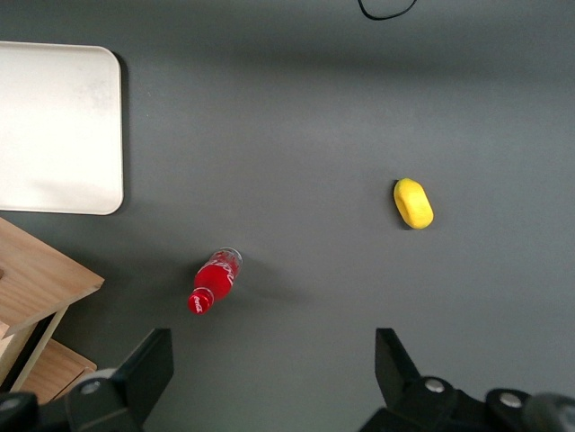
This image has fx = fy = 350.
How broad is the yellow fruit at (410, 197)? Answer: 0.048 m
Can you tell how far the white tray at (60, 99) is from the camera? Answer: 0.565 m
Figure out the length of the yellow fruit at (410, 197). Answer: 0.086 m
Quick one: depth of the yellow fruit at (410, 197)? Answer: 0.544 m
